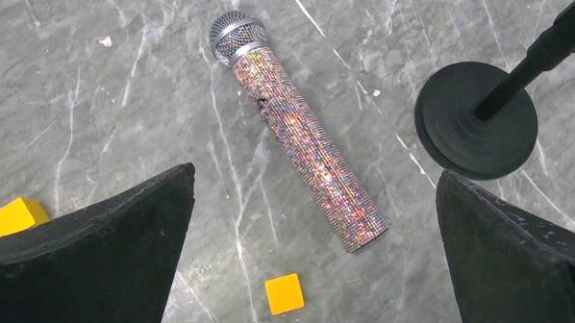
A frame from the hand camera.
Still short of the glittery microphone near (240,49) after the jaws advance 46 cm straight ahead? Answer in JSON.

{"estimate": false}

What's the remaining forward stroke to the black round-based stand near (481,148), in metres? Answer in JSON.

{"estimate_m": 0.137}

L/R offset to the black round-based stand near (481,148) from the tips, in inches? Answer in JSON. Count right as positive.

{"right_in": 5.4}

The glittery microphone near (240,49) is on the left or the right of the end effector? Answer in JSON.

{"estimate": "left"}

